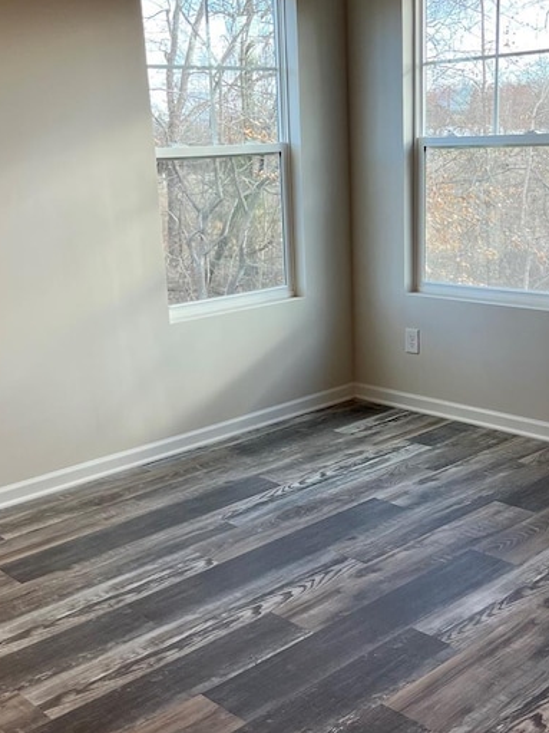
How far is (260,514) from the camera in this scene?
3660 mm

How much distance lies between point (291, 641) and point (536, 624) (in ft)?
2.37

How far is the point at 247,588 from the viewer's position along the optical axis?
3050 mm

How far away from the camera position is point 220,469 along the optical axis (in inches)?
165

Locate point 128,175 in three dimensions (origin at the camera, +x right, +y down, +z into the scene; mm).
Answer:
(-613, -798, 4091)

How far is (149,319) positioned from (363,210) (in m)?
1.36

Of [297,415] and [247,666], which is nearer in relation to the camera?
[247,666]

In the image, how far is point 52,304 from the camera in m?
3.94

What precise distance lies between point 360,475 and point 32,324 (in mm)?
1487

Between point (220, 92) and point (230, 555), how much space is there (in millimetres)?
2206

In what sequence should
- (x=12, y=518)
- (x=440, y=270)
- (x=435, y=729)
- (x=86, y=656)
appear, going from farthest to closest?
(x=440, y=270) > (x=12, y=518) > (x=86, y=656) > (x=435, y=729)

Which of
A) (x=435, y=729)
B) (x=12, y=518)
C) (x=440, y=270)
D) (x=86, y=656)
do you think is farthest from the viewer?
(x=440, y=270)

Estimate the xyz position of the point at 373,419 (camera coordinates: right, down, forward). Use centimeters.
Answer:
(50, 27, 480)

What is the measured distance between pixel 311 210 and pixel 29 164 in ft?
5.04

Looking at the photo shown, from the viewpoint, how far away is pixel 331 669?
2.56m

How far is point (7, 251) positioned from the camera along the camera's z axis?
3777 millimetres

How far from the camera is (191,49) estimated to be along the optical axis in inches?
169

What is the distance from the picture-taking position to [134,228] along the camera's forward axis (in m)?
4.15

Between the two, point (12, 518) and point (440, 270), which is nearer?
point (12, 518)

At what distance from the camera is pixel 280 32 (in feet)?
15.2

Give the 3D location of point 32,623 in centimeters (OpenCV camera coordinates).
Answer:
(-75, 79, 291)

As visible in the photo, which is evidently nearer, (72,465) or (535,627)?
(535,627)

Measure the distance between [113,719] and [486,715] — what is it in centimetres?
94
